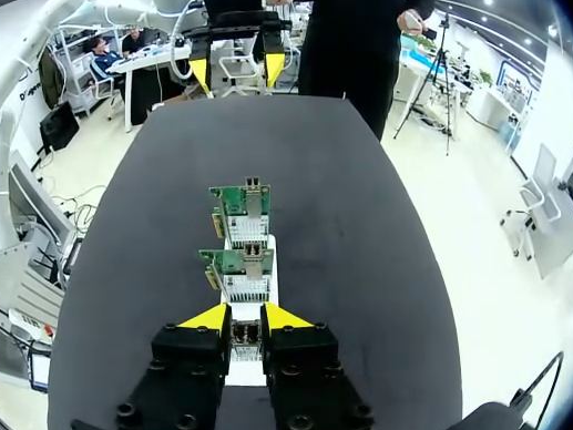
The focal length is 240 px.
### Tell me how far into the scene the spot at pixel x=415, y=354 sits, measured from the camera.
~261 mm.

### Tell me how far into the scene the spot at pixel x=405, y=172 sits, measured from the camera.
~1768 mm.

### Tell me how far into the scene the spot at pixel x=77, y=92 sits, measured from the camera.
~2084 mm.

